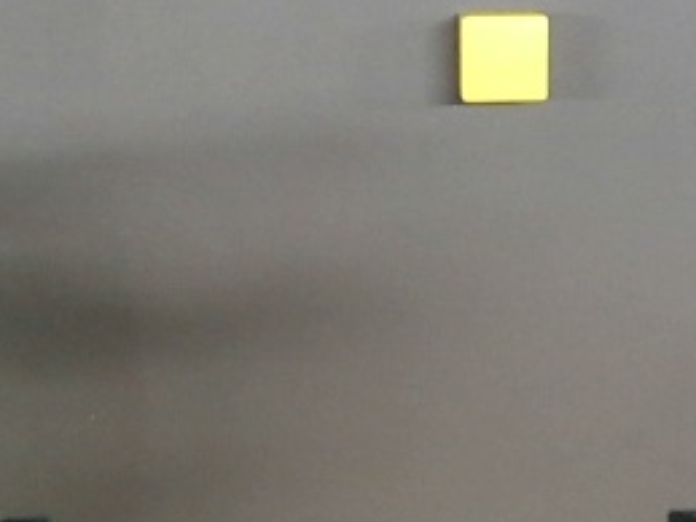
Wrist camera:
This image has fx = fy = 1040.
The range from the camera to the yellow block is 0.631 meters.
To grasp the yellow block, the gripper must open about 0.052 meters.
